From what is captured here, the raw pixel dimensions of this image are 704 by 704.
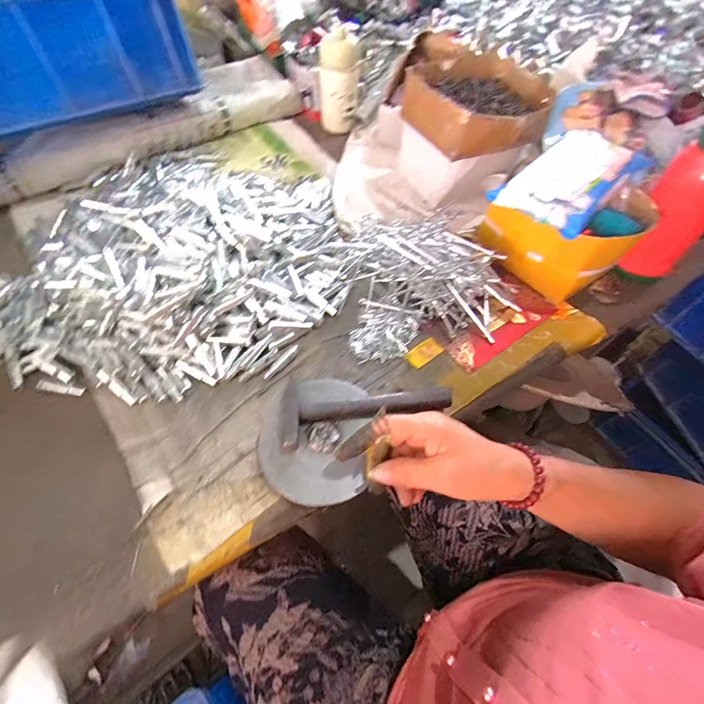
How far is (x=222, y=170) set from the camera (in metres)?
0.583

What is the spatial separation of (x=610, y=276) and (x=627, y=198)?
9.7cm

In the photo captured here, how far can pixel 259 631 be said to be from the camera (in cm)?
35.4

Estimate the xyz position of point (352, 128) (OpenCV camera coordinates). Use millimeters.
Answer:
(2, -428, 673)

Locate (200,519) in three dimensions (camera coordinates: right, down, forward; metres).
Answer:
(-0.137, 0.151, 0.317)

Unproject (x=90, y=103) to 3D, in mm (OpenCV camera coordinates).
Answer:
(-370, -351, 498)

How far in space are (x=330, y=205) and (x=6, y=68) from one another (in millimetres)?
434

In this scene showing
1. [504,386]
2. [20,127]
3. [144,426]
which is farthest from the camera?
[20,127]

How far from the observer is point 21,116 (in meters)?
0.470

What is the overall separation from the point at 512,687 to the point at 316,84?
86.6cm

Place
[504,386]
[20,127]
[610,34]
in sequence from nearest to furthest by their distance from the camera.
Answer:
[504,386], [20,127], [610,34]

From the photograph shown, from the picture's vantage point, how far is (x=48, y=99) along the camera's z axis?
47.3 centimetres

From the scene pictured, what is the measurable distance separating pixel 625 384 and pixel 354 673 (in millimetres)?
778

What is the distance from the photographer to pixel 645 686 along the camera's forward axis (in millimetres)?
213

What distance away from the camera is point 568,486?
302 millimetres

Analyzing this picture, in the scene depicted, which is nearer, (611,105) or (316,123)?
(611,105)

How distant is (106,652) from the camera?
679 mm

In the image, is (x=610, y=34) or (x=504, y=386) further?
(x=610, y=34)

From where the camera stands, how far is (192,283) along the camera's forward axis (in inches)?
15.18

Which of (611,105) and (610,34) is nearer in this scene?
(611,105)

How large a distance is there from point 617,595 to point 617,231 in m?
0.396

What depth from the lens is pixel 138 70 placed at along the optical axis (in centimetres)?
51.1

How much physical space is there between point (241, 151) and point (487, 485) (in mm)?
666
